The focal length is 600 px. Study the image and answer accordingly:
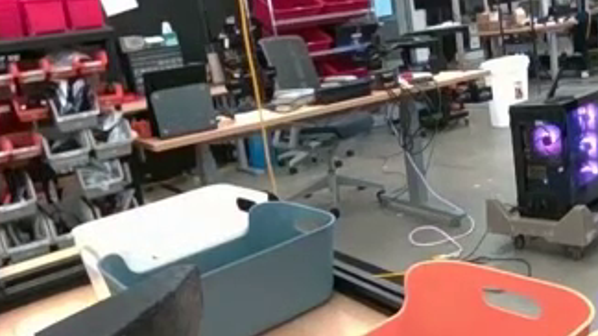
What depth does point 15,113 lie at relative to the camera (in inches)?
78.30

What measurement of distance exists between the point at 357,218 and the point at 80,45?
167.9 centimetres

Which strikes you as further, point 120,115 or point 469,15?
point 469,15

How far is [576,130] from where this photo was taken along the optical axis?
7.230 ft

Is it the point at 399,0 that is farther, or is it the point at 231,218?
the point at 399,0

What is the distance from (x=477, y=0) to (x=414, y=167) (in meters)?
2.385

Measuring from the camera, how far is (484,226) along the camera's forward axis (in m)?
2.708

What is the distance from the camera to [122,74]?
222.2 centimetres

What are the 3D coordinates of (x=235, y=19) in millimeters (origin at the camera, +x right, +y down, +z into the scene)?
(-407, -979, 4026)

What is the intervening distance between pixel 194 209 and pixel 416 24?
4.400 meters

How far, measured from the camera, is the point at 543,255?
231.2 cm

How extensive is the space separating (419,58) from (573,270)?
7.257ft

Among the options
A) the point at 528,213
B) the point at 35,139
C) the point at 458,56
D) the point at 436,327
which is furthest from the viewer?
the point at 458,56

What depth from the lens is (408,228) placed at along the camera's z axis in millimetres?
2908

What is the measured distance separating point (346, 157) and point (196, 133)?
228.1 cm

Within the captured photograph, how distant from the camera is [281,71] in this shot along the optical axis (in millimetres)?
3150

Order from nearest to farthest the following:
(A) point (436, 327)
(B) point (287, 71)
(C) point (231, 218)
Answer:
1. (A) point (436, 327)
2. (C) point (231, 218)
3. (B) point (287, 71)

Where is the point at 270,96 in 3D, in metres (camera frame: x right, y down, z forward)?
(-0.143, -0.379, 3.250)

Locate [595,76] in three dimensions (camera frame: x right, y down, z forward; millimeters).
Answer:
(2391, -738, 4619)

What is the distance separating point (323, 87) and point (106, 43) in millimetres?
1103

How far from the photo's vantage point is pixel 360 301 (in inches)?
21.95

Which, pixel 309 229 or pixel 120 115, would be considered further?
pixel 120 115

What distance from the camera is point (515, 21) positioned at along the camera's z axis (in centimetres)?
479.5
